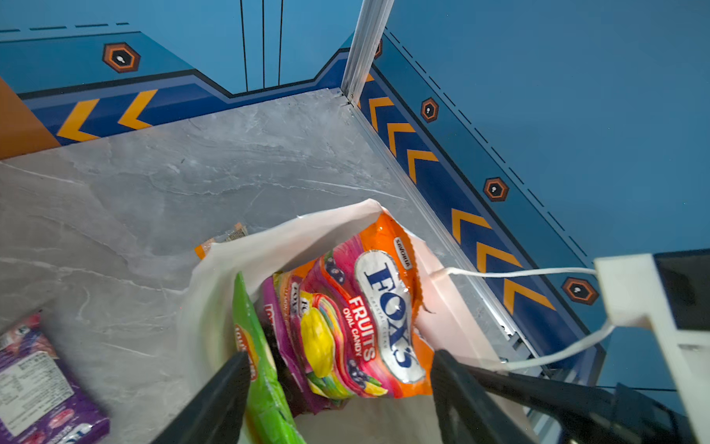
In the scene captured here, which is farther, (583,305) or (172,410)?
(583,305)

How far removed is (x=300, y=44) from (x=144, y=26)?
26.8 centimetres

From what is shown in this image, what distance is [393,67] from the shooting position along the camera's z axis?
0.58 meters

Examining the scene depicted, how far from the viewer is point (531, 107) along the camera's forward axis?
0.40m

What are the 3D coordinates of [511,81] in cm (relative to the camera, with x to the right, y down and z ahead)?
(23.9, -20.2, 41.2)

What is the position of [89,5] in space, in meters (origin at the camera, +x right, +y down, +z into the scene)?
(-0.339, -0.259, 0.312)

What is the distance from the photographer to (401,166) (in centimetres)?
66.7

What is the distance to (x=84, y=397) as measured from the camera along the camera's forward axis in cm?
28.1

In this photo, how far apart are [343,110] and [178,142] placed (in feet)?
1.17

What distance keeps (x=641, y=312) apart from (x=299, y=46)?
60.7cm

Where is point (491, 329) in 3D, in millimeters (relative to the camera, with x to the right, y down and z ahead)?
(245, 180, 490)

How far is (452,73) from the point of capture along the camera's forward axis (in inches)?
18.89

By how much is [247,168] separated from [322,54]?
0.997 feet

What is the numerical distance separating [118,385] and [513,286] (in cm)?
64.5

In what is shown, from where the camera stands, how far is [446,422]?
91 mm

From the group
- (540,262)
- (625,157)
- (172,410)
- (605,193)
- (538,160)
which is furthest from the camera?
(540,262)

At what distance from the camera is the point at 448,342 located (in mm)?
197

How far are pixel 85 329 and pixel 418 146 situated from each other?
63.1 cm

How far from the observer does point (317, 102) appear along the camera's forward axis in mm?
609

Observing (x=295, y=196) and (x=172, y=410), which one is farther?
(x=295, y=196)

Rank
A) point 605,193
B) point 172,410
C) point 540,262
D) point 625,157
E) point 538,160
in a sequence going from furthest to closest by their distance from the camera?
point 540,262, point 538,160, point 605,193, point 625,157, point 172,410

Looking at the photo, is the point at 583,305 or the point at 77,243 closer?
the point at 77,243

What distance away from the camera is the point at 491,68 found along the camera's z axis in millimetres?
427
